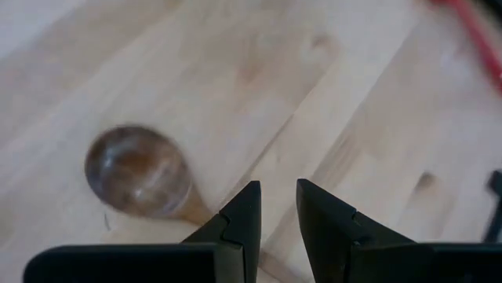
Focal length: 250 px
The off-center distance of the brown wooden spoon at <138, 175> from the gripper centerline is 8.5 cm to the left.
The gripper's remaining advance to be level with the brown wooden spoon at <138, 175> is 5.1 cm.
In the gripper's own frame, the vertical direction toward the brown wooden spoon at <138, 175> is down.
